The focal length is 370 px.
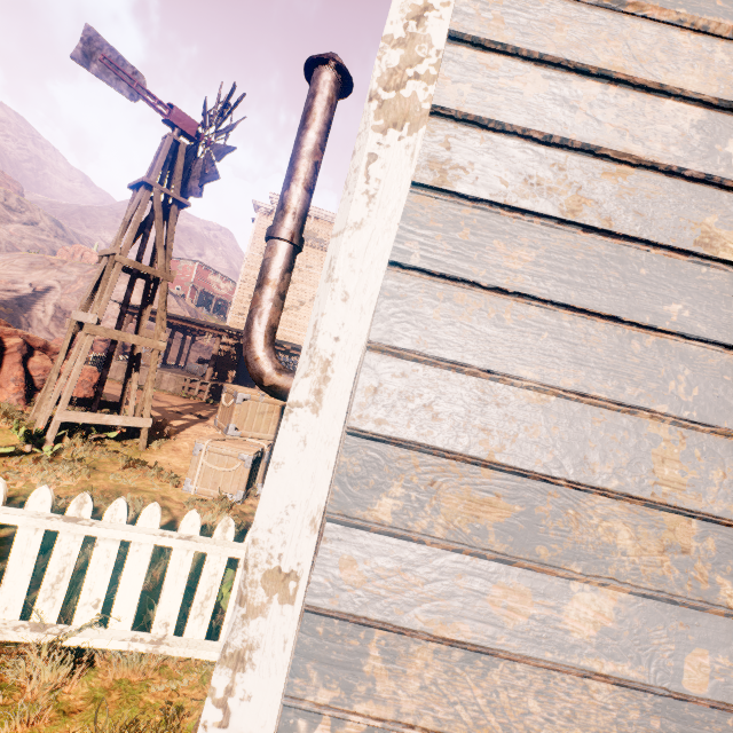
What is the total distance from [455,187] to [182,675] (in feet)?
11.3

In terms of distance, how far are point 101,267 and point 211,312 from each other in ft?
157

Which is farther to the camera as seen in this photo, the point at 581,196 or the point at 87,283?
the point at 87,283

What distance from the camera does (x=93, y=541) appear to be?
4.03m

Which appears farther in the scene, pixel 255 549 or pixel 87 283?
pixel 87 283

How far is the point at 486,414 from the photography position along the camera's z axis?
2.98 ft

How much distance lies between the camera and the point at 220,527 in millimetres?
2775

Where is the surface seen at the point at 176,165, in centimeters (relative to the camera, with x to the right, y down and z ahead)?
(-414, -439, 800)

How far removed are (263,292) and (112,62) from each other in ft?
28.3

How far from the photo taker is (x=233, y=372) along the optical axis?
22.2m

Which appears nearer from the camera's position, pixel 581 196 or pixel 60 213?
pixel 581 196

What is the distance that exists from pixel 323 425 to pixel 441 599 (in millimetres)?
501

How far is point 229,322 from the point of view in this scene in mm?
22219

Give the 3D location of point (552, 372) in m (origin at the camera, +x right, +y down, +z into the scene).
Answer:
(0.46, 0.02, 0.91)

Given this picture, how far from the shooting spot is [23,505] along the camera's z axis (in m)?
4.55

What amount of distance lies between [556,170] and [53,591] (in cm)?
375

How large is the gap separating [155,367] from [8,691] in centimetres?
628

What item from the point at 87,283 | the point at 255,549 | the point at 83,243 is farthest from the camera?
the point at 83,243

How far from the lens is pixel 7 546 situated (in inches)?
142

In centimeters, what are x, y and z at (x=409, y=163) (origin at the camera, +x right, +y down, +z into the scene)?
(11, -51, 92)

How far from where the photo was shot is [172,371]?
19141 mm

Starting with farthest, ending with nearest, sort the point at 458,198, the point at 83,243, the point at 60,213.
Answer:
the point at 60,213, the point at 83,243, the point at 458,198

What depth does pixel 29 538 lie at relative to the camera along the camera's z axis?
8.29 feet
